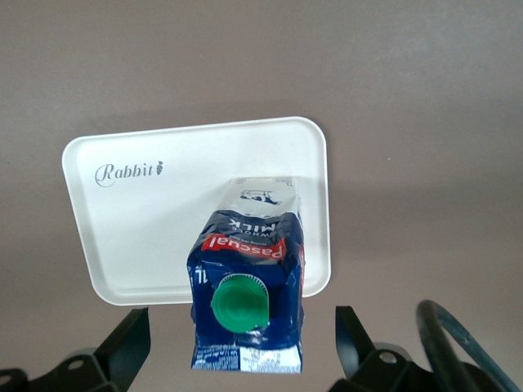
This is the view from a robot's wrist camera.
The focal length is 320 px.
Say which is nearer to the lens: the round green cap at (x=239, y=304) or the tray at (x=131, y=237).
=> Going with the round green cap.
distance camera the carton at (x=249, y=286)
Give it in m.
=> Estimated at 0.173 meters.
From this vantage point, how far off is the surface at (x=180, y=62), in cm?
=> Maybe 33.9 centimeters.
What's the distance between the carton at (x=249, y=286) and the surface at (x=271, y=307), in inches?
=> I'd say 0.9 inches.
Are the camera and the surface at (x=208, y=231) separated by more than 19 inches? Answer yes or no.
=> no
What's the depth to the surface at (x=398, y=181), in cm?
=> Its depth is about 36.1 centimeters.
